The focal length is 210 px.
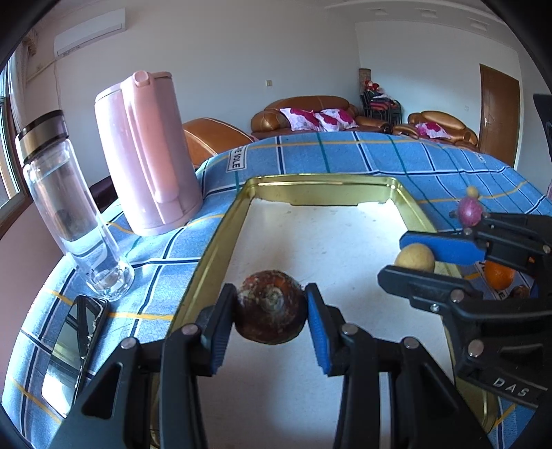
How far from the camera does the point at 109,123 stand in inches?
7.11

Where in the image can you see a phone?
(74, 349)

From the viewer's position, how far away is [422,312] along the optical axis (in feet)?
0.439

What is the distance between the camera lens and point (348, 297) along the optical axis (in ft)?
0.535

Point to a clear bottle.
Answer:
[69, 207]

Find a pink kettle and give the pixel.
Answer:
(148,155)

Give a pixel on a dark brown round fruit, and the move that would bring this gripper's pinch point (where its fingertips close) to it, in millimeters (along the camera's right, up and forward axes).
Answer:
(271,304), offset (1, 1, -28)

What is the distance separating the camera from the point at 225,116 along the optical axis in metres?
2.208

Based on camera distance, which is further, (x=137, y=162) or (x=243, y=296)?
(x=137, y=162)

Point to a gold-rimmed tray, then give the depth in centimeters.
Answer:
(221, 242), 18.9 centimeters

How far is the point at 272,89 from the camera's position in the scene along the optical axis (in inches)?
93.34

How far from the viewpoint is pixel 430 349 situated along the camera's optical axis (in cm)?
10.7

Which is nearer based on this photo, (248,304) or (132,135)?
(248,304)

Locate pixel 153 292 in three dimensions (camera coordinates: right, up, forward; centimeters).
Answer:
(-12.3, -6.0, 19.3)

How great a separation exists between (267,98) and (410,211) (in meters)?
2.864

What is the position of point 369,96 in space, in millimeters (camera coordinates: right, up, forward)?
(1854, 2593, 2978)

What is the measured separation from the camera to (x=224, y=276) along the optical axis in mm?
193

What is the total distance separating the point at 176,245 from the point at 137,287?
0.074 m

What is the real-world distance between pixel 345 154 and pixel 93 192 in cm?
190.3

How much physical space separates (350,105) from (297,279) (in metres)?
3.815

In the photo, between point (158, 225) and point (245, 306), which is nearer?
point (245, 306)

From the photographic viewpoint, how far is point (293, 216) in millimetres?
263
